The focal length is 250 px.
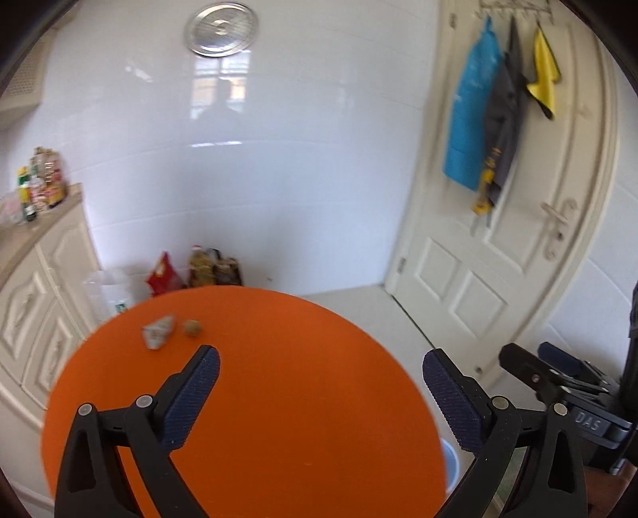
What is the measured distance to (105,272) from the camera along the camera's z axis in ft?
2.484
